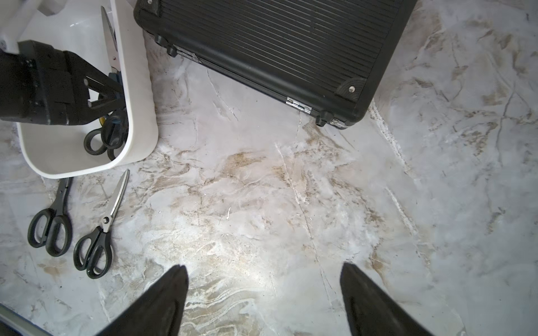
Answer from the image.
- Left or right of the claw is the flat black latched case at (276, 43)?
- right
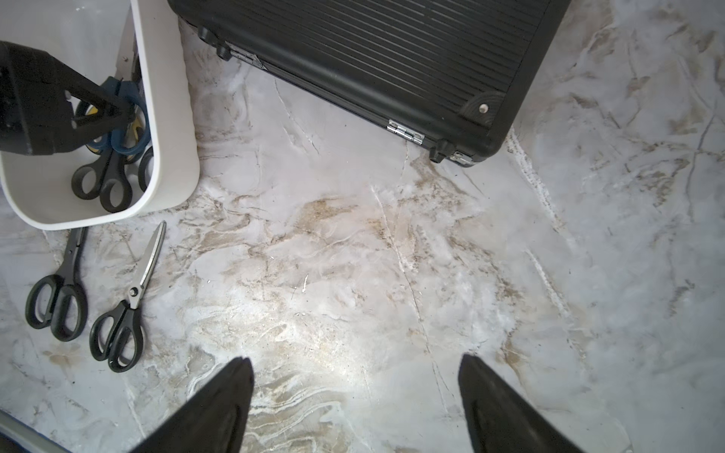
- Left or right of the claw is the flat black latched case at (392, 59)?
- right
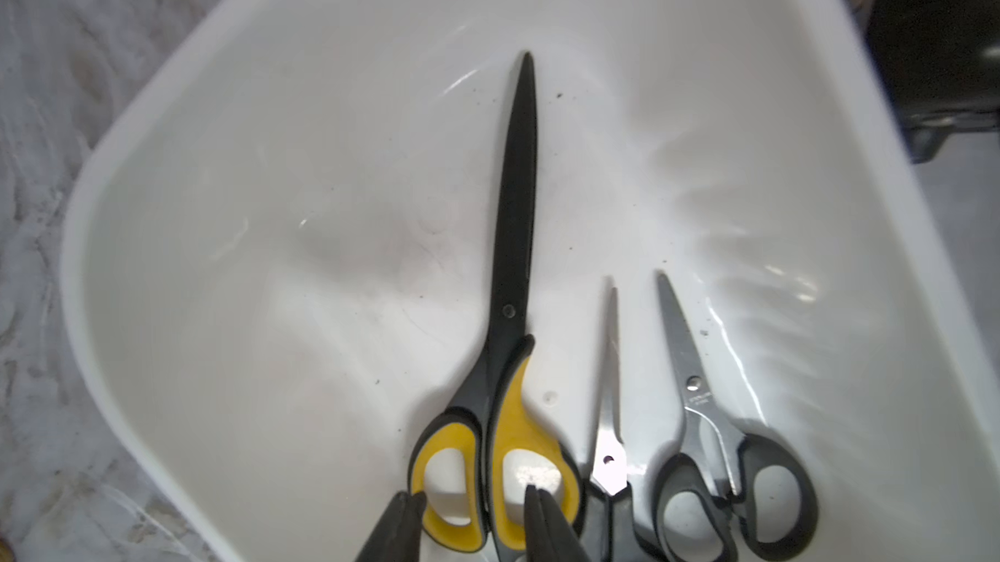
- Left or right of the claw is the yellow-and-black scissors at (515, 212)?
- right
